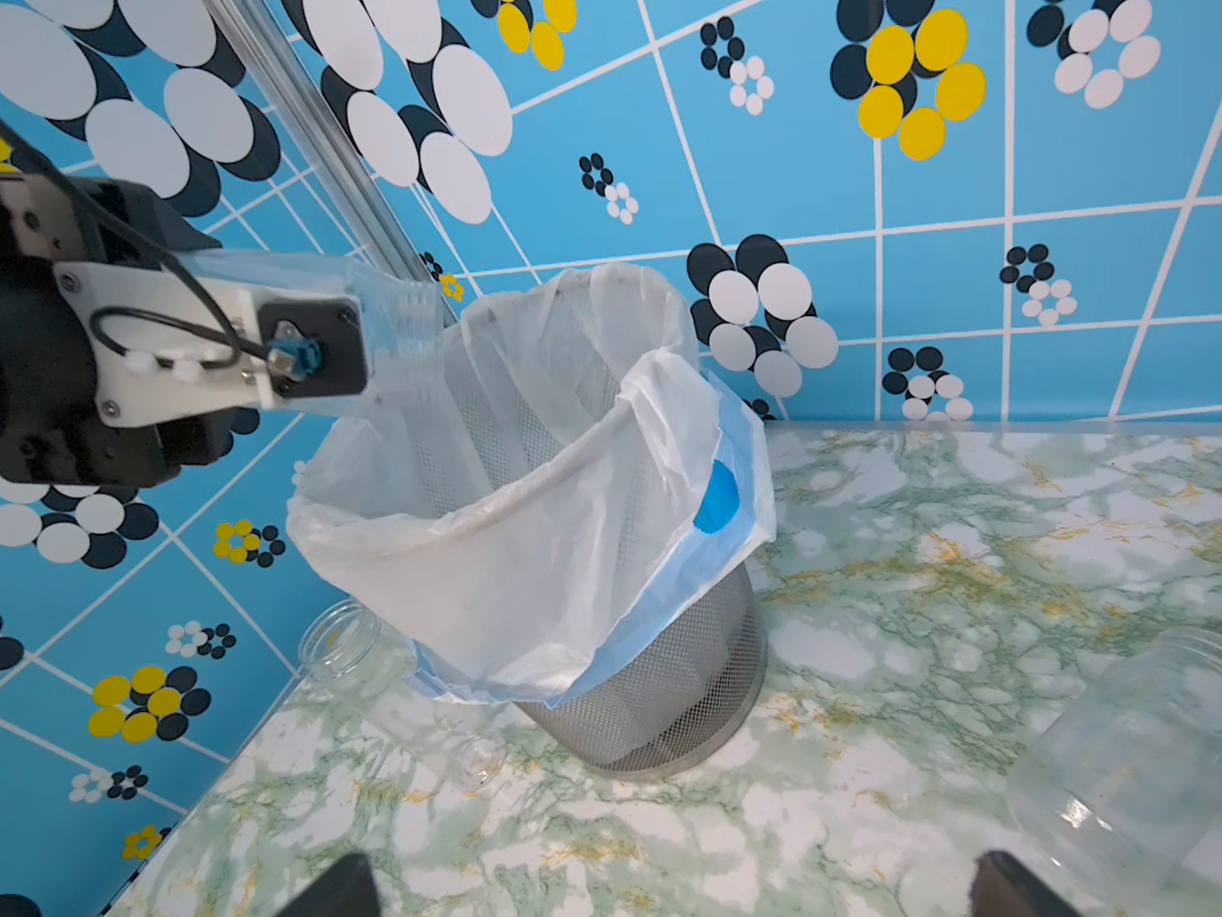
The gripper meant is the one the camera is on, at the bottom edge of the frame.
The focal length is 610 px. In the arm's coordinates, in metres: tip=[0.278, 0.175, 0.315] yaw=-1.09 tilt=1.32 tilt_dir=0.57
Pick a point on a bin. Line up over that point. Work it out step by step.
Bin: pixel (659, 705)
Going straight down, the gripper lands: below the image
Error right in the image ≈ -0.079 m
Error up in the image ≈ 0.192 m
Image right, in the arm's axes = (cos(yaw), sin(yaw)) = (cos(-1.09), sin(-1.09)) = (0.462, -0.887)
Image up, in the arm's axes = (-sin(yaw), cos(yaw)) = (0.887, 0.462)
Move = error right × image right + error up × image up = -0.079 × (0.462, -0.887) + 0.192 × (0.887, 0.462) = (0.134, 0.159) m
Target = tip + move = (0.278, 0.175) + (0.134, 0.159) = (0.412, 0.334) m
Distance to move = √(0.134² + 0.159²) = 0.208 m
Lined up before moving (within 0.02 m)? 0.208 ≥ 0.02, so no
